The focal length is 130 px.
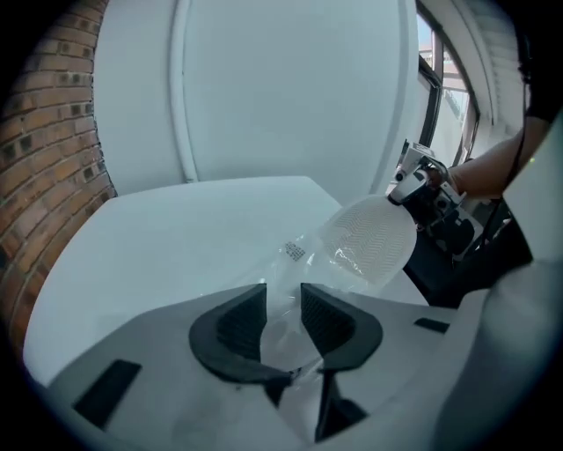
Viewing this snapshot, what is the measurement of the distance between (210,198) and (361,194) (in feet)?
2.467

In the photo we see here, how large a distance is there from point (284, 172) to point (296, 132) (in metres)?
0.159

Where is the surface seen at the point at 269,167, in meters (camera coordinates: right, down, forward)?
(-0.050, -0.213, 0.494)

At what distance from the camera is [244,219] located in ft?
0.825

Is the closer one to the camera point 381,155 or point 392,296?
point 392,296

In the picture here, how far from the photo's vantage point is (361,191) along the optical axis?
678 millimetres

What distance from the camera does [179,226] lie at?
0.219 meters

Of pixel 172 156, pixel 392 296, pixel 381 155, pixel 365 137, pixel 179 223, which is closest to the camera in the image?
pixel 392 296

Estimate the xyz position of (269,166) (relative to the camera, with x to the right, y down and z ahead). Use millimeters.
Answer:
(-50, -218, 490)

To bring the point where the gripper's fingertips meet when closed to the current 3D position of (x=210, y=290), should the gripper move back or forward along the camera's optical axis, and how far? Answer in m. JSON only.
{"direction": "forward", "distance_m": 0.030}

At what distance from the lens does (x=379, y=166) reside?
0.603 metres

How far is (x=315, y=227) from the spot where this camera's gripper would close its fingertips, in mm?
156

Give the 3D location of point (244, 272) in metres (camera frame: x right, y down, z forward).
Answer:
(-0.049, 0.066, 0.166)

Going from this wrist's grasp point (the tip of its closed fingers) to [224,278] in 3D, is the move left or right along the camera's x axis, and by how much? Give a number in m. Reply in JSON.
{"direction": "left", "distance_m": 0.082}

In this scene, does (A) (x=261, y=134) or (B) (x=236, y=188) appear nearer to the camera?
(B) (x=236, y=188)

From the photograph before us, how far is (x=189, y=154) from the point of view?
14.68 inches

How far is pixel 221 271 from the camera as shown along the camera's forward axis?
161 mm

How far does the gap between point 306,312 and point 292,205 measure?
0.788 feet

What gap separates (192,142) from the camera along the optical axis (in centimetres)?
36.4

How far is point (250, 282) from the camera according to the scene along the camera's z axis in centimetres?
15.5

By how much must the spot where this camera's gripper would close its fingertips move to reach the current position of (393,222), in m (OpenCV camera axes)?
(0.154, -0.053, 0.051)

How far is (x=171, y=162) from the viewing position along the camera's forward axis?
1.205ft

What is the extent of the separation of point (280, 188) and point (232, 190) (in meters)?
0.132

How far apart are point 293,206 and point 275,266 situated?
163 mm

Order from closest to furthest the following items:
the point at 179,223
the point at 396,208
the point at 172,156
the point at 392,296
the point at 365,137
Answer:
the point at 392,296 → the point at 396,208 → the point at 179,223 → the point at 172,156 → the point at 365,137

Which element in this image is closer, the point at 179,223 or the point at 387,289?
the point at 387,289

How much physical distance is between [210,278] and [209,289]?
0.015 metres
